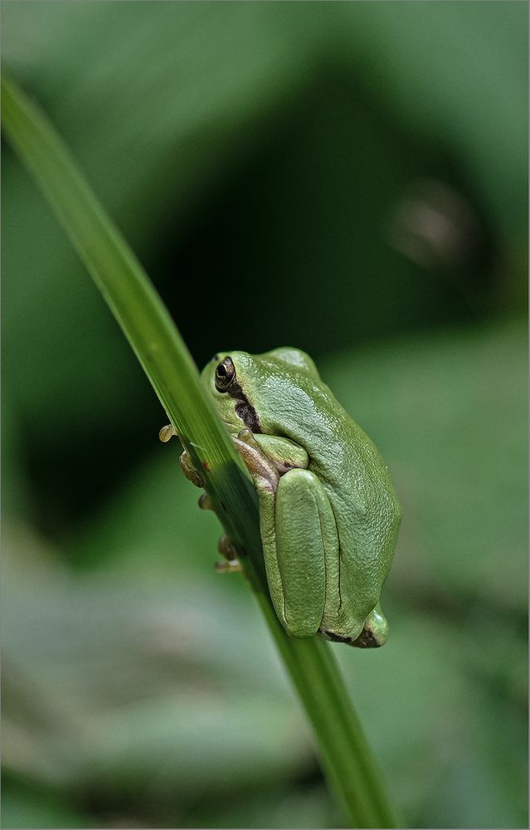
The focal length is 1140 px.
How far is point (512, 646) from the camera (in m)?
0.20
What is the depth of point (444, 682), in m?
0.19
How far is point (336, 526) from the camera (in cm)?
13.7
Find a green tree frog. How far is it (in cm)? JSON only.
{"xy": [310, 495], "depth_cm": 13.6}
